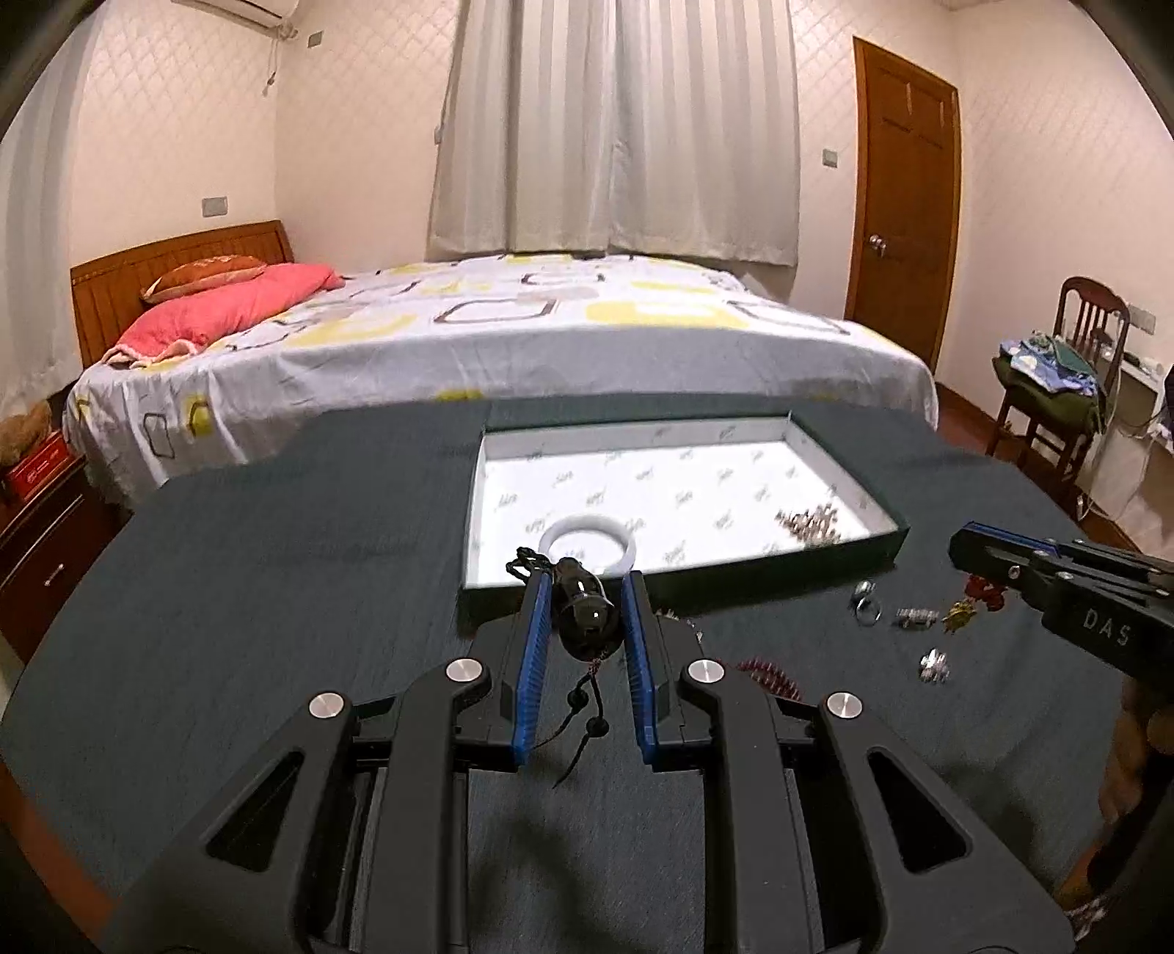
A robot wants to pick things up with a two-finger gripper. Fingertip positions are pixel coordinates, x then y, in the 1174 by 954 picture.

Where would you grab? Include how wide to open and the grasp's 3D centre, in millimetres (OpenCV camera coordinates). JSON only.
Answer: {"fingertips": [[456, 532], [495, 525]], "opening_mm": 30, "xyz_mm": [-84, 41, 332]}

